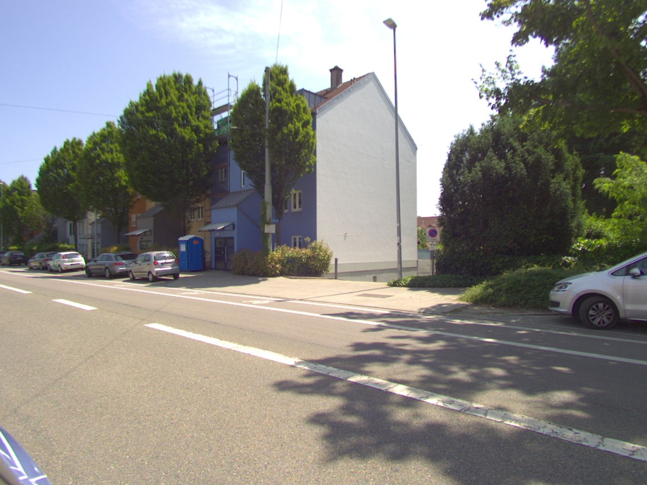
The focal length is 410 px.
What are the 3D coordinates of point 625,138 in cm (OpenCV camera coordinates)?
(1751, -586, 2335)

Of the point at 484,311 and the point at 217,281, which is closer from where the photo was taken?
the point at 484,311

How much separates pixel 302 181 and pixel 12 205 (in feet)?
162

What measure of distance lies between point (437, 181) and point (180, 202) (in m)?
19.6

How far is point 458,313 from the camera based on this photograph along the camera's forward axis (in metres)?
9.83

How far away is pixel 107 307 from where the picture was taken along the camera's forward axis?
10312 millimetres

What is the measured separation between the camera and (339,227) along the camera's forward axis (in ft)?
82.8

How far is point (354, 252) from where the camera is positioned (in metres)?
26.3

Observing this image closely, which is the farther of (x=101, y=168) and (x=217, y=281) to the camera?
(x=101, y=168)

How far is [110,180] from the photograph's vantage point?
3439 centimetres

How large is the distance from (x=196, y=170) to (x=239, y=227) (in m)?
7.19

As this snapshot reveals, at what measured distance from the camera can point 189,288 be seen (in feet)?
59.1

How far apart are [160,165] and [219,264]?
718 cm

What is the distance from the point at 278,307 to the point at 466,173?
8.80 metres

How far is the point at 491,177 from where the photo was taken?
567 inches

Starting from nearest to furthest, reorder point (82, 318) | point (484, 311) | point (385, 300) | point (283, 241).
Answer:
point (82, 318) → point (484, 311) → point (385, 300) → point (283, 241)

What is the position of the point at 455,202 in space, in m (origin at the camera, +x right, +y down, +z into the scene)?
(4.98, -1.47, 15.29)

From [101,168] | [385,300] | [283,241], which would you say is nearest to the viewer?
[385,300]

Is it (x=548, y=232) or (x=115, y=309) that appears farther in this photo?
(x=548, y=232)

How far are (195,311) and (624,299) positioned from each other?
8984 millimetres

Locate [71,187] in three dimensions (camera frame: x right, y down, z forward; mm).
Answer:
(-21596, -4621, 35128)

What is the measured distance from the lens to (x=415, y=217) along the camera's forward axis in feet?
105

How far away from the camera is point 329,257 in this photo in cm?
2369
